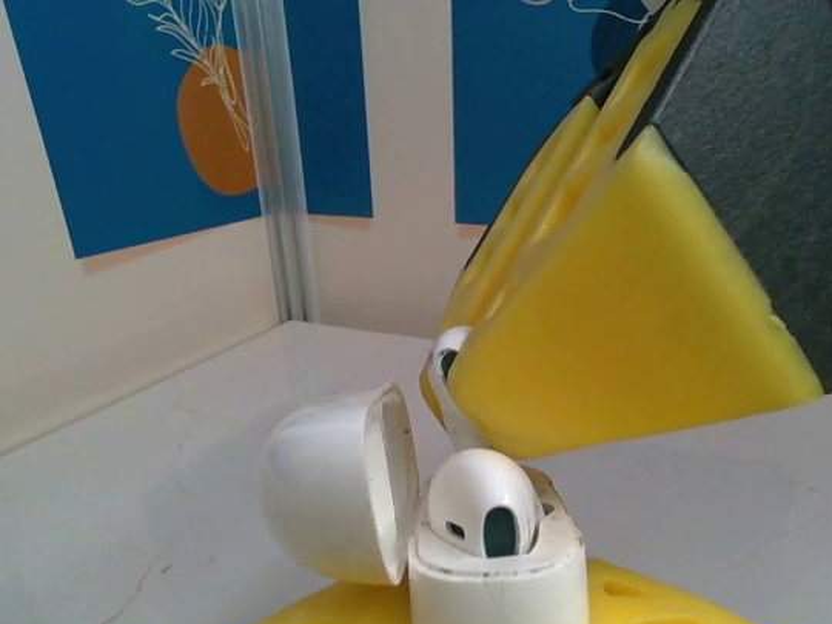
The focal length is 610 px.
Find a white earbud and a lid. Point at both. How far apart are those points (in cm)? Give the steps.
White earbud: pixel (484, 507), depth ≈ 6.4 cm
Lid: pixel (341, 461), depth ≈ 6.2 cm
Difference in the image plane ≈ 1.5 cm
Depth difference = 6.4 - 6.2 = 0.2 cm
Total distance = sqrt(difference in the image plane^2 + depth difference^2) = sqrt(1.5^2 + 0.2^2) = 1.5 cm
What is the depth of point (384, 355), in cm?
66.9
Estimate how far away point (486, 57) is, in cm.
63.7
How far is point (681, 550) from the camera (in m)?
0.37
